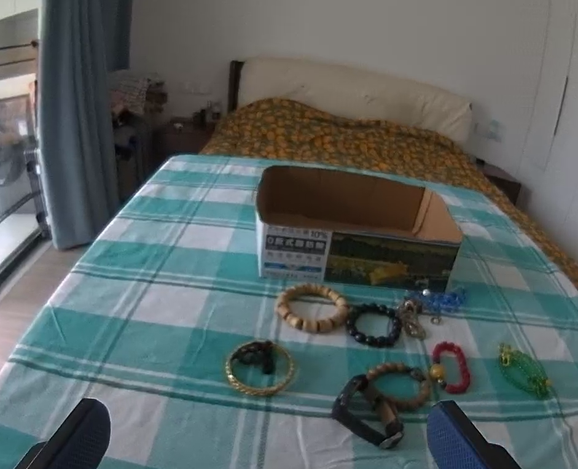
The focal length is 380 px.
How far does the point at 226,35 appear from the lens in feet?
7.855

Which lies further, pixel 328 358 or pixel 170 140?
pixel 170 140

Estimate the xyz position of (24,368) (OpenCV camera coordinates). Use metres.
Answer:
(-0.270, 0.127, 0.301)

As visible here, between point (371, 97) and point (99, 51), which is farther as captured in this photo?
point (371, 97)

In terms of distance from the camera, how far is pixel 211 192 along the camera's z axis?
74.4 cm

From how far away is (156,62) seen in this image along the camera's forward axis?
2.475 m

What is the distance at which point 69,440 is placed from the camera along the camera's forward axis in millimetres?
73

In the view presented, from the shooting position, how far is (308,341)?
15.82 inches

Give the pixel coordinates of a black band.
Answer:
[365,419]

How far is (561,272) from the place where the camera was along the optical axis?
630 millimetres

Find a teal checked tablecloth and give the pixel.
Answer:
(171, 318)

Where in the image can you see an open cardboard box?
(355, 226)

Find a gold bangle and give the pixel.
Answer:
(260, 367)

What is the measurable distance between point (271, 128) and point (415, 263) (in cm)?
187.8

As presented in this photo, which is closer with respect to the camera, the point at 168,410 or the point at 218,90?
the point at 168,410

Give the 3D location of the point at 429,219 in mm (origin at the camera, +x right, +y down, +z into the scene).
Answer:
(243, -32, 632)

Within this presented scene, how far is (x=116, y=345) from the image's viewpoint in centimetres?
35.6

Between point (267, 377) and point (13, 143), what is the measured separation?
2.316 metres

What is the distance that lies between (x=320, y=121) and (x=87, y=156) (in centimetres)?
138.1

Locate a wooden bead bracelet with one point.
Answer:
(312, 307)

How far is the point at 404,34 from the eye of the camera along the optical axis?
7.713ft

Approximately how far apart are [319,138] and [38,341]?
206.2 centimetres
